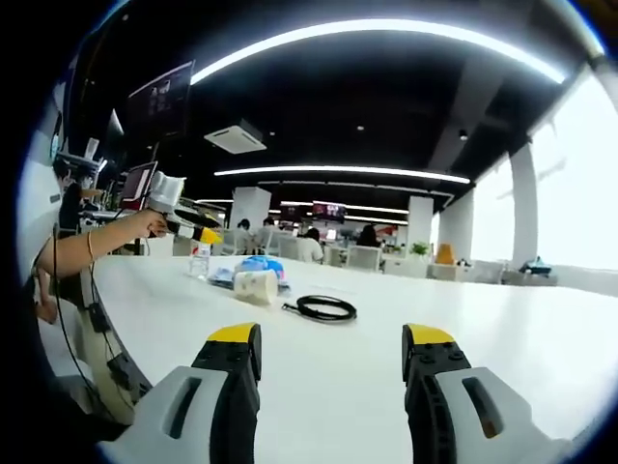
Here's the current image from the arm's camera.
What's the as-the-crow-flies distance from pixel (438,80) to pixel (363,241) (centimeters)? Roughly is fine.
305 cm

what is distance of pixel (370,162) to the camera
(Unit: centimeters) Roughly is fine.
Roughly 464 cm.

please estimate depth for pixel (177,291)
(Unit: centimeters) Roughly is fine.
I'd estimate 34 cm.

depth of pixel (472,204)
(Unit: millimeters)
I'd say 4152 mm.

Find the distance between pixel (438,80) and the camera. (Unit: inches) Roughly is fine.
74 in, roughly.

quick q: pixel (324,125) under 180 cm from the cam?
Nope

